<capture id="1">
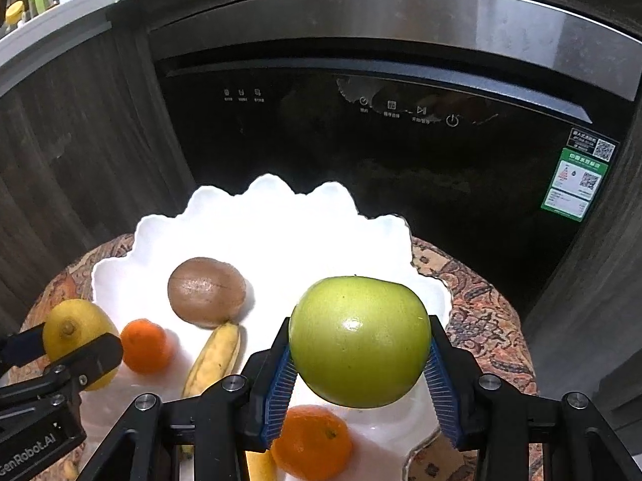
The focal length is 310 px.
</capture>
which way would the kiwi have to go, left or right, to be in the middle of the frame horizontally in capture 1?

Right

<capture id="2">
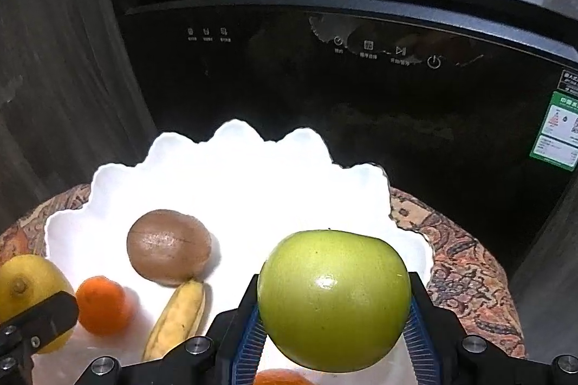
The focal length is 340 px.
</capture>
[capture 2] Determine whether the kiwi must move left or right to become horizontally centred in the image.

Right

